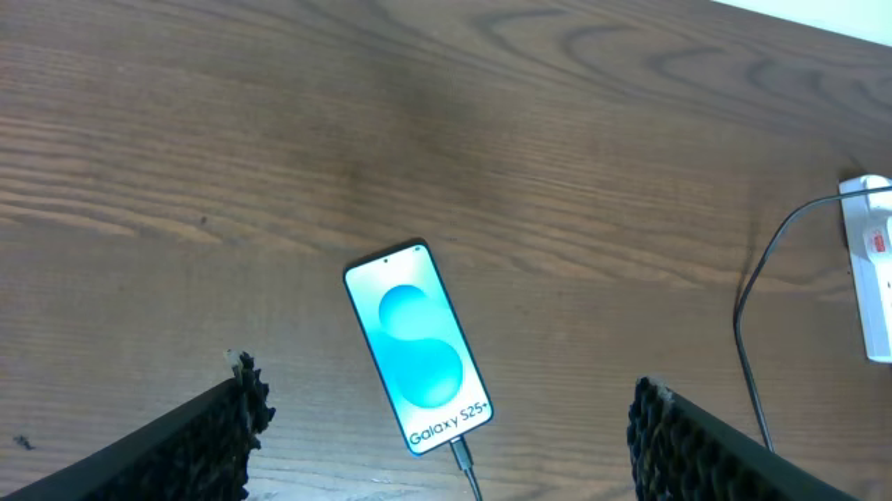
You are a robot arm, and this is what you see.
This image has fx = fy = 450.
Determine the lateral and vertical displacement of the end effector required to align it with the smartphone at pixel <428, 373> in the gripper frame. 0.016 metres left, 0.177 metres down.
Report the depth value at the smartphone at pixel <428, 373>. 0.364 metres.
